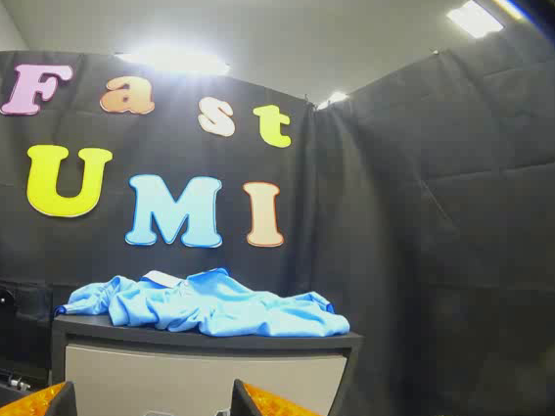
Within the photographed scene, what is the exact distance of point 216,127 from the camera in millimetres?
1336

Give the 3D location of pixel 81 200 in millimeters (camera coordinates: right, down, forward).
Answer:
(-675, -54, 978)

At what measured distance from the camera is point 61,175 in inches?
37.85

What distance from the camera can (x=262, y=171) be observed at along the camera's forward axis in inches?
53.62

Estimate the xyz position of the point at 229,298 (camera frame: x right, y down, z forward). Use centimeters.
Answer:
(-8.0, 17.9, 53.4)

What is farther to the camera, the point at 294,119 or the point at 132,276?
the point at 294,119

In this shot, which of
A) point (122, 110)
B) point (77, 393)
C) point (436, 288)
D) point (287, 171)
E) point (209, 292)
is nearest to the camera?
point (77, 393)

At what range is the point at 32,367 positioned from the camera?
1.229 ft

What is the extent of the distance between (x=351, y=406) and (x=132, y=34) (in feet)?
10.16

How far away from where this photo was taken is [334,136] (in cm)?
148.2

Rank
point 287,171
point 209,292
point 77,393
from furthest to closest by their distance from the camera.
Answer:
point 287,171
point 209,292
point 77,393

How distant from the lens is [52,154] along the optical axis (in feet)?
3.13

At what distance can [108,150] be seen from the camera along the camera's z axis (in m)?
1.08

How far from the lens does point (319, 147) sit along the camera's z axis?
1530mm

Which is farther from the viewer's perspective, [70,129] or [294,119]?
[294,119]

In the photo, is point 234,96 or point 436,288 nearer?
point 436,288

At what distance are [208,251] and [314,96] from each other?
1.29 metres

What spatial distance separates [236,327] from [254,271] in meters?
0.87

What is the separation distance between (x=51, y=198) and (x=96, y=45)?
2.12m

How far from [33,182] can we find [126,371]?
980mm

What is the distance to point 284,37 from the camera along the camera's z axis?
7.764ft

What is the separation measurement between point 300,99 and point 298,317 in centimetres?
154.6

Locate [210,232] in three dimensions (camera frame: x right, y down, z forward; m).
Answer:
(-0.244, 0.103, 1.160)
